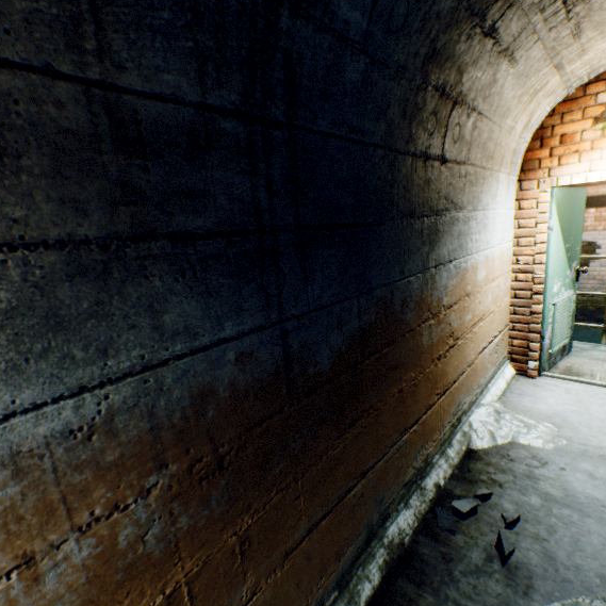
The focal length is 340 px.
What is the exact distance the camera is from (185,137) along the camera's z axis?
36.7 inches

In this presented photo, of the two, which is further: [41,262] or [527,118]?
[527,118]

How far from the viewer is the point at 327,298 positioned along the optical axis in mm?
1435

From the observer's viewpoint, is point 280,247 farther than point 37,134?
Yes

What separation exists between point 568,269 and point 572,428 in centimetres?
204

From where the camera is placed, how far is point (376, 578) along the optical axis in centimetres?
180

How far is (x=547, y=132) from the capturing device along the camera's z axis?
3.32m

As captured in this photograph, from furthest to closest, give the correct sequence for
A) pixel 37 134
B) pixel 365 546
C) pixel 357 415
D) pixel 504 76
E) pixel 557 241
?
pixel 557 241 > pixel 504 76 > pixel 365 546 > pixel 357 415 > pixel 37 134

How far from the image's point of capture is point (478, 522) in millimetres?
2112

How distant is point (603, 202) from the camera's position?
6.54m

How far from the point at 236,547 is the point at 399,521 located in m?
1.31

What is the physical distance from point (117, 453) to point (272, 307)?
2.01ft

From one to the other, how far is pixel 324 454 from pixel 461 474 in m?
1.64

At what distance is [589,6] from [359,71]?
1812 mm

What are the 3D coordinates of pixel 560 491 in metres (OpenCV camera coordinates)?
(1.80, 1.31, 2.27)

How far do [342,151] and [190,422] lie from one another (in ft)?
3.82

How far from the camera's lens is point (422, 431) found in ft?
7.53

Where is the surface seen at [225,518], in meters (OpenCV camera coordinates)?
(-0.26, 0.72, 1.14)

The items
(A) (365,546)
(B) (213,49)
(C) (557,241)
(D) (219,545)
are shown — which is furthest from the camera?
(C) (557,241)

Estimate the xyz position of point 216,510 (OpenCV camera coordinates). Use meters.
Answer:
(-0.28, 0.68, 1.11)

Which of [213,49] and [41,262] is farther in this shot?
[213,49]

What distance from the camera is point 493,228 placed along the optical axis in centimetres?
314

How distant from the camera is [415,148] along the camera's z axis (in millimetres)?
1849
